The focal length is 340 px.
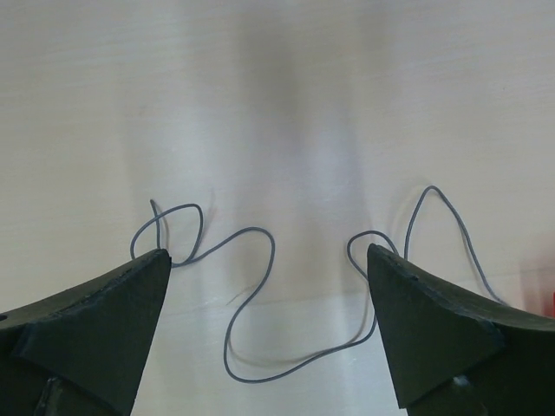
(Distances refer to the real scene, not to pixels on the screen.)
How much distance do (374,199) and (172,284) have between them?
0.465 ft

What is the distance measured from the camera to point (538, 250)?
0.21 m

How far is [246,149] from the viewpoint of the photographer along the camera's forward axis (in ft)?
0.73

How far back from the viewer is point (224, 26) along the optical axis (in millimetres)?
224

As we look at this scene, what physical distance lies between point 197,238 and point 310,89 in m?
0.12

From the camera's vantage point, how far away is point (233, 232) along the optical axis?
8.73 inches

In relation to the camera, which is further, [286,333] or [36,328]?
[286,333]

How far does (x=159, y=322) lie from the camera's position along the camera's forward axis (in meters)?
0.23

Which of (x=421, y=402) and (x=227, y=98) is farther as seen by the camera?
(x=227, y=98)

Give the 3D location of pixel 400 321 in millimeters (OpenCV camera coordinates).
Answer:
(39, 36, 110)

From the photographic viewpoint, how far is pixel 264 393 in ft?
0.72

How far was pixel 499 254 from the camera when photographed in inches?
8.20

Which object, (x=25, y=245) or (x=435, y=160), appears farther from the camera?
(x=25, y=245)

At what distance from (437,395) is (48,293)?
0.25m

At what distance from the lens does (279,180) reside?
22.0cm

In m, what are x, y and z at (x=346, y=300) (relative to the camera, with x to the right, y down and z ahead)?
(0.042, 0.057, 0.215)

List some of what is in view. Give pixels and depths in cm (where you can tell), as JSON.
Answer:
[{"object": "tabletop", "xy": [277, 87], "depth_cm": 22.1}, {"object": "thin dark cable", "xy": [272, 244]}]

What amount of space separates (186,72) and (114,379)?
0.19 meters
